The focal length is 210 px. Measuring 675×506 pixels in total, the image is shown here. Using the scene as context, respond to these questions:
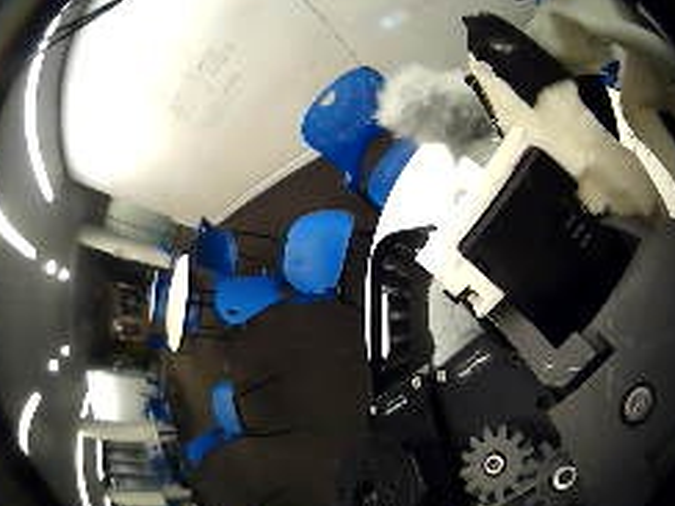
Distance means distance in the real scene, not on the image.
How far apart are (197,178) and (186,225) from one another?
1.881 m

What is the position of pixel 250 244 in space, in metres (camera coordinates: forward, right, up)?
(2.662, -1.152, 0.110)

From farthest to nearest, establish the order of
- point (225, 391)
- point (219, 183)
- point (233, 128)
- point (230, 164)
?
point (219, 183)
point (230, 164)
point (233, 128)
point (225, 391)

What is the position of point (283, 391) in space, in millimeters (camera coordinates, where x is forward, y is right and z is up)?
(1669, -512, -1260)

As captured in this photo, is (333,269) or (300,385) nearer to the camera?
(333,269)

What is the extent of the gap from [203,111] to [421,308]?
230.9cm

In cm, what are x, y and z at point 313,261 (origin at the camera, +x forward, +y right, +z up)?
(109.8, -12.5, -4.4)

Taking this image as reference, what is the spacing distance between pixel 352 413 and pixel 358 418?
2.24 inches

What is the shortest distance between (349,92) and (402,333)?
86.6 cm

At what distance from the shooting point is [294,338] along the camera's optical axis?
5.843ft

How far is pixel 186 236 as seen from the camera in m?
4.001

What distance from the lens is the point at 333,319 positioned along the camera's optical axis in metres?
1.597

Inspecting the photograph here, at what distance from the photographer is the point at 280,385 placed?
5.594 ft

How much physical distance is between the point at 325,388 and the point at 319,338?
39.8cm

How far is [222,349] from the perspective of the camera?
253.1cm

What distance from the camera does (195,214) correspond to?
3.384 metres

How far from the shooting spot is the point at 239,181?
260.7cm

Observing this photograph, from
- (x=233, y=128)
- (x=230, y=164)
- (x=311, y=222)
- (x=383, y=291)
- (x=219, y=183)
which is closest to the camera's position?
(x=383, y=291)

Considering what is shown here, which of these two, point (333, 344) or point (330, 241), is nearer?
point (330, 241)

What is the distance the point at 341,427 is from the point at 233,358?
168.7cm

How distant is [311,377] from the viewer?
1.546 m

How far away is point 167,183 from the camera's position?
245.6 cm

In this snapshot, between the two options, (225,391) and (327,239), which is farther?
(225,391)
